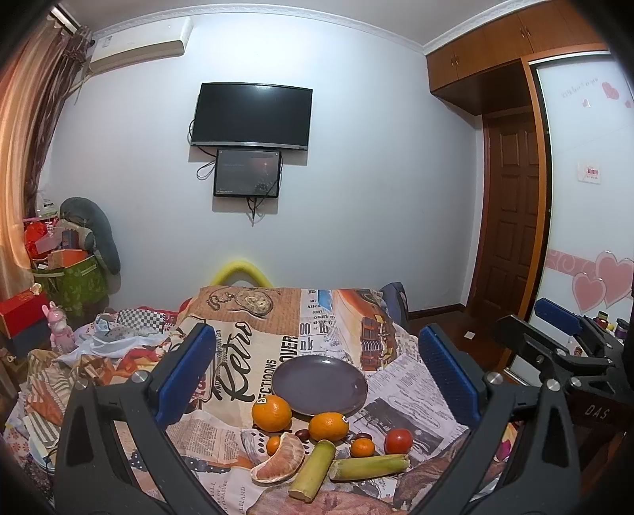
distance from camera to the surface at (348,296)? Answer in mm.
Looks like 870 mm.
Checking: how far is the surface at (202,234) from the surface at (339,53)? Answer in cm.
That's roughly 164.9 cm.
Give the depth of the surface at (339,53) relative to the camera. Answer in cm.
Around 136.5 cm.
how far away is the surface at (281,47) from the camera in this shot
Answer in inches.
I'd say 49.2 in.
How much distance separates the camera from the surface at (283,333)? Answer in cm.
Approximately 66.1 cm.
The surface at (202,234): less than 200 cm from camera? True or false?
True
